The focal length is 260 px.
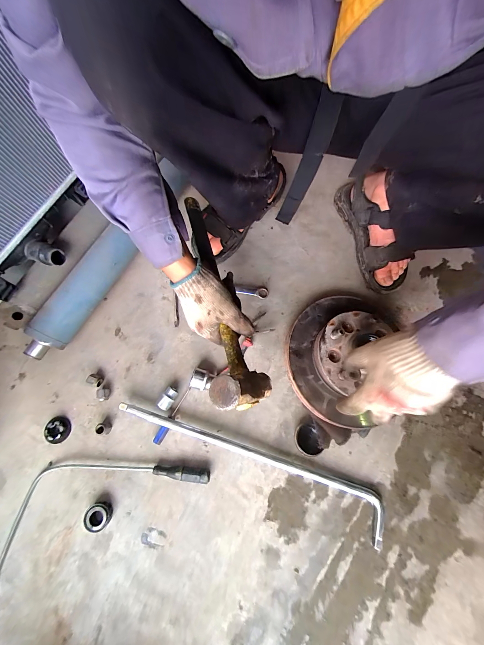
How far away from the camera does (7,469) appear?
1.538 feet

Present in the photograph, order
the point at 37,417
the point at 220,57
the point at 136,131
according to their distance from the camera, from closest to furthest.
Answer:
1. the point at 220,57
2. the point at 136,131
3. the point at 37,417

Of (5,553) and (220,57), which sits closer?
(220,57)

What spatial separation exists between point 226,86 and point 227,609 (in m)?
0.683

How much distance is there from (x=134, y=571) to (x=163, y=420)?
9.52 inches

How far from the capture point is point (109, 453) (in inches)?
18.74

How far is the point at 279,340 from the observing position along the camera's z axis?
535 millimetres

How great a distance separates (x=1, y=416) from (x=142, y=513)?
0.331 meters

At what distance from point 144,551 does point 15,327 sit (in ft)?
1.548

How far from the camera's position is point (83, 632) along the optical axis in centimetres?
40.5

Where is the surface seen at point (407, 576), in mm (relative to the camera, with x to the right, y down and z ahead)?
(273, 421, 423)

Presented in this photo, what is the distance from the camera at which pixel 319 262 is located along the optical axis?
585 millimetres

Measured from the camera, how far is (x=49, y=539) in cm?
43.7

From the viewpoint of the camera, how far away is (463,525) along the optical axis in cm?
44.2

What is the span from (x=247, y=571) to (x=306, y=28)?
657 millimetres

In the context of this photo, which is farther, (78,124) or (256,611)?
(256,611)

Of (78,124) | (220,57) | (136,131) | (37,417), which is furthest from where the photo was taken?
(37,417)

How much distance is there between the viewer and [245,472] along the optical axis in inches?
18.48

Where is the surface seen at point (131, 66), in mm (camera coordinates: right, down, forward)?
(-78, -180, 180)

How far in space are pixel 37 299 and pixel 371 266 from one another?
0.676 meters

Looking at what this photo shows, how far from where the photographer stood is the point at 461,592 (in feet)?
1.367

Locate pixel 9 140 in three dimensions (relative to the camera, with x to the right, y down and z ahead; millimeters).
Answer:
(-347, -272, 382)

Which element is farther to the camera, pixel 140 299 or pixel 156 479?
pixel 140 299
